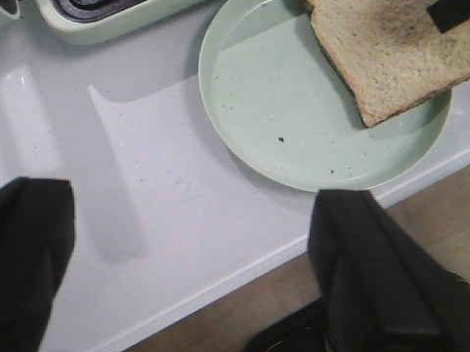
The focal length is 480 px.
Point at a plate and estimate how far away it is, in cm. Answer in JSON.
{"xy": [279, 107], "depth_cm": 36.5}
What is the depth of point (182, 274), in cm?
33.1
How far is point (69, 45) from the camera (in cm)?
39.6
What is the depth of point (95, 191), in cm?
35.3
